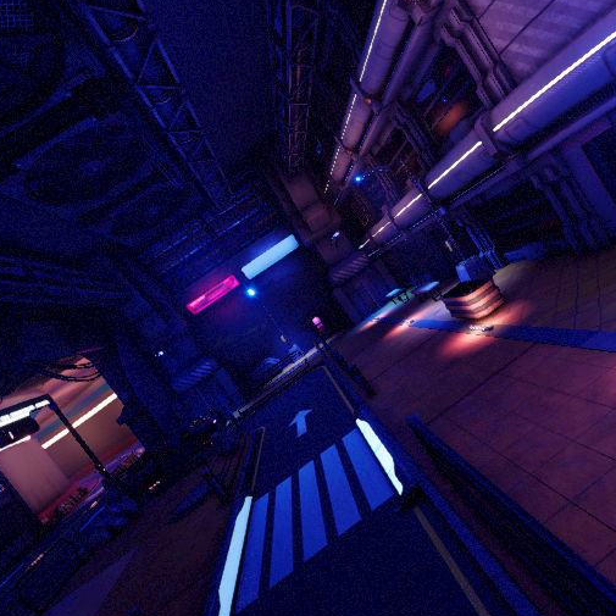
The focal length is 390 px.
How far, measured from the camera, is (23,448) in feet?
127

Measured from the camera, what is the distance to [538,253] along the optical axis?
12.7 meters

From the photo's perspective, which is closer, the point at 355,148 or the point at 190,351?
the point at 355,148

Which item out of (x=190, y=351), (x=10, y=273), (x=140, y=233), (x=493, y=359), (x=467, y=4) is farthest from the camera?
(x=190, y=351)

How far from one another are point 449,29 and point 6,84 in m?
11.5

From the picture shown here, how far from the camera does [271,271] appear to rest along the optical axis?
29759 millimetres

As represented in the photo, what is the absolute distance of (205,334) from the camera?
2950cm

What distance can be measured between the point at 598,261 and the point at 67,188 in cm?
1763

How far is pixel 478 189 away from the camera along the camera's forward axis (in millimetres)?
12599

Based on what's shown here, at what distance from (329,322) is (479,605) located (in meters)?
26.2

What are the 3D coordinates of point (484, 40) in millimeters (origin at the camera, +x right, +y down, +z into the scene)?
(4539, -6801, 9841)

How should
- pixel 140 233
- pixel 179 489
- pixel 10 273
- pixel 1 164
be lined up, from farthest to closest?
1. pixel 140 233
2. pixel 179 489
3. pixel 10 273
4. pixel 1 164

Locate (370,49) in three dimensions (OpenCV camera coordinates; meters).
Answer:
(2.09, -8.50, 12.96)

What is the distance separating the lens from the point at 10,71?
996cm

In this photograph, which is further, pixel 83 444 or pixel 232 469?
pixel 83 444

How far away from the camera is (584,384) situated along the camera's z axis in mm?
5517

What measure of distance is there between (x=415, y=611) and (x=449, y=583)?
0.49 meters

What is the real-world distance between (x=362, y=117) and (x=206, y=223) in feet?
45.0

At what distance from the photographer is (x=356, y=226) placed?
29.9 m

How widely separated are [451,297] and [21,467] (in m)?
41.2

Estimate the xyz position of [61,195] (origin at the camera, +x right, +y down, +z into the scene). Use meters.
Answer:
(-9.23, -4.21, 15.51)

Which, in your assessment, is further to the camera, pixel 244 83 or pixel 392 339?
pixel 244 83

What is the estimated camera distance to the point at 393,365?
1253cm
